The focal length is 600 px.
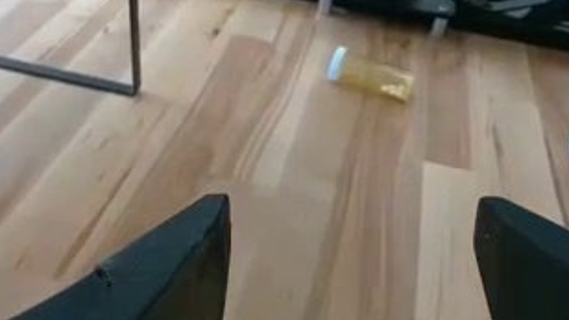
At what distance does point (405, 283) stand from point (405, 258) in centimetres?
1.8

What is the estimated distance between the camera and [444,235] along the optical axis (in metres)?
0.346

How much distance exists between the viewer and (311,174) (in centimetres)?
37.6

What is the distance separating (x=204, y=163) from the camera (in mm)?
374

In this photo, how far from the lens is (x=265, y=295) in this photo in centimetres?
30.5

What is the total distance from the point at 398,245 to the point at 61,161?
20.4 centimetres

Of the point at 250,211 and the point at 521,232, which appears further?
the point at 250,211

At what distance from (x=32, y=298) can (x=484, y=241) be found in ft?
0.817

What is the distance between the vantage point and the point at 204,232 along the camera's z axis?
0.089m

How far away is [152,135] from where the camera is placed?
39.0 centimetres

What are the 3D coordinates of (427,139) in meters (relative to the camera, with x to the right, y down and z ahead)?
(0.100, -0.014, 0.414)

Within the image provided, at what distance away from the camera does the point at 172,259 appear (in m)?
0.079

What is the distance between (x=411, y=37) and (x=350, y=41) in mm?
59

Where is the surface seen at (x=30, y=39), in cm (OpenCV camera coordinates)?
(-19.5, -9.3, 46.2)

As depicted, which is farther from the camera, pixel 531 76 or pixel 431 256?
pixel 531 76

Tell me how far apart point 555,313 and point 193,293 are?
0.049 meters

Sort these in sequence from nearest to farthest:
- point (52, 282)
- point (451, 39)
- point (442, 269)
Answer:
1. point (52, 282)
2. point (442, 269)
3. point (451, 39)

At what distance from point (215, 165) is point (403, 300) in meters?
0.140

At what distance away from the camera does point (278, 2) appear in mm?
552

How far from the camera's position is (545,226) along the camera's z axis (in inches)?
3.54

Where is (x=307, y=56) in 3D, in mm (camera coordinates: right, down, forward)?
(19, -84, 484)

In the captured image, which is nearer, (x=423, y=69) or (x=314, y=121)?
(x=314, y=121)

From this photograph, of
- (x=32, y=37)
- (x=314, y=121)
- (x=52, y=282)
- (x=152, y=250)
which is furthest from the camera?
(x=32, y=37)
